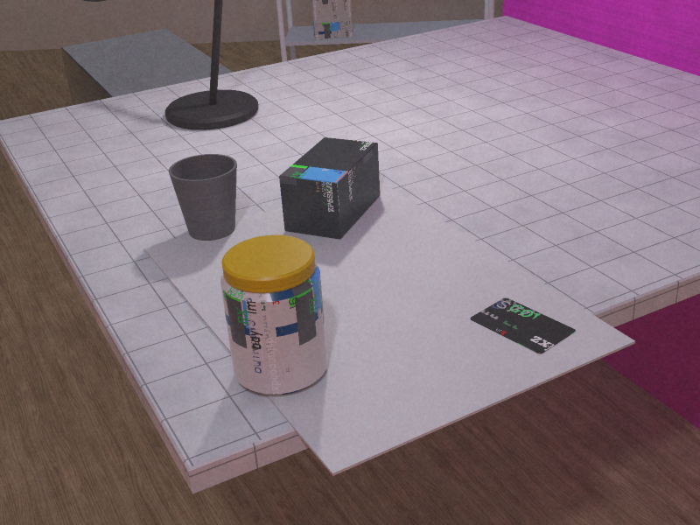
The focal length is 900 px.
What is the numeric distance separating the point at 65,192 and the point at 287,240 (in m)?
0.534

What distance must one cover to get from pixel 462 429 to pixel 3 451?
0.888 metres

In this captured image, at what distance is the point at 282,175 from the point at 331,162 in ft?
0.206

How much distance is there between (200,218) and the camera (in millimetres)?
1028

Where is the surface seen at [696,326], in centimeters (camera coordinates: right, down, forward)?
(62.3, 11.6, 162.4)

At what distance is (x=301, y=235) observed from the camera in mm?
1044

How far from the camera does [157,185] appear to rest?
3.937 ft

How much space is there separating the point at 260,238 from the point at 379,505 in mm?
908

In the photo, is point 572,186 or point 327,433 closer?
point 327,433

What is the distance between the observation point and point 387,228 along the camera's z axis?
3.435 ft

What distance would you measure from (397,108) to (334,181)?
45.1 centimetres

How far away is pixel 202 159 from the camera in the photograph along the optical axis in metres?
1.064

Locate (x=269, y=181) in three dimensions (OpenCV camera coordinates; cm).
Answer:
(-10.5, -10.7, 119.1)

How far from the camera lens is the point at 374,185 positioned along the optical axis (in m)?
1.101

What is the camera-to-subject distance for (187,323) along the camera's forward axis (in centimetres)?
89.8

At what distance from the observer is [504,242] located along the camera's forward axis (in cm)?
100.6

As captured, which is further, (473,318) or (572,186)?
(572,186)

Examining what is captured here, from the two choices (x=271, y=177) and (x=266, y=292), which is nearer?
(x=266, y=292)

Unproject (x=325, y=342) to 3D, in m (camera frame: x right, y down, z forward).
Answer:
(-0.022, 0.070, 0.793)

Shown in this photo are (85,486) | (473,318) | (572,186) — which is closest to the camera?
(473,318)

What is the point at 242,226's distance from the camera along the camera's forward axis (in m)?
1.074

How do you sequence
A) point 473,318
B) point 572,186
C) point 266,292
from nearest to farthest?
point 266,292, point 473,318, point 572,186

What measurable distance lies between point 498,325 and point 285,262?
231 mm
